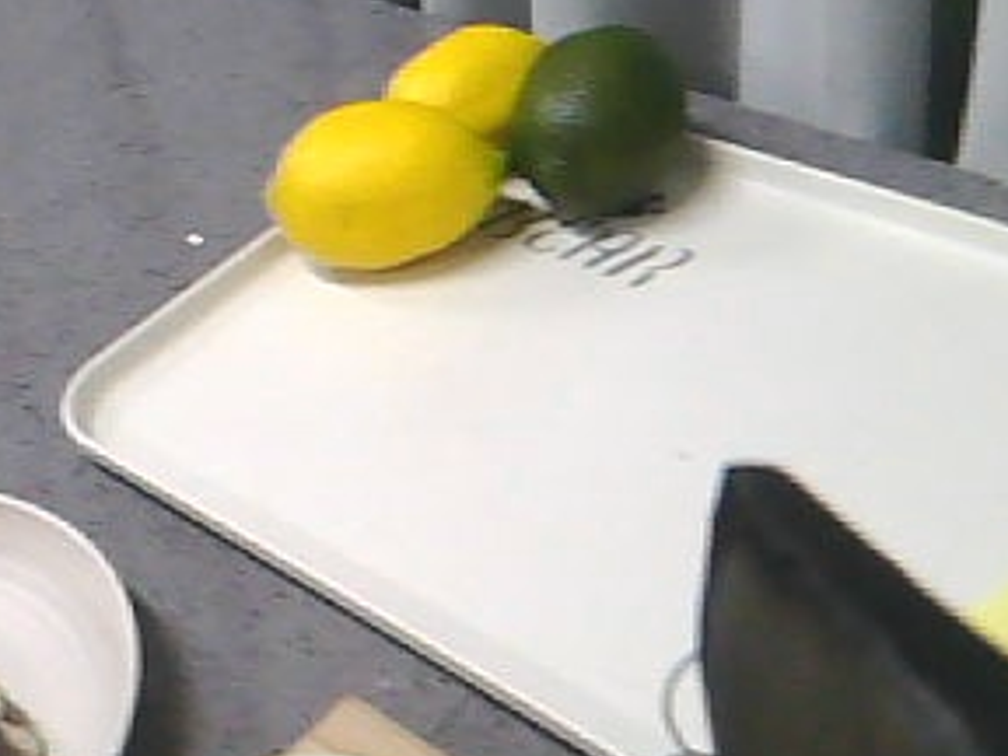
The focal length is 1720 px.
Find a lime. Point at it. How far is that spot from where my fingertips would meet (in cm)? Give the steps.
Where the fingertips would meet: pixel (348, 618), depth ≈ 11.7 cm
Lime: pixel (600, 106), depth ≈ 63.0 cm
Ahead = object depth - fingertip depth = 63.0 - 11.7 = 51.3 cm
Right of the fingertips ≈ 10.5 cm
Down from the fingertips ≈ -4.6 cm
Straight-line distance = √(ahead² + right² + down²) = √(51.3² + 10.5² + (-4.6)²) = 52.6 cm
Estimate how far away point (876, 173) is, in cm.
66.1
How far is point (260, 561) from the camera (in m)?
0.542
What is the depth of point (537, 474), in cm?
55.2
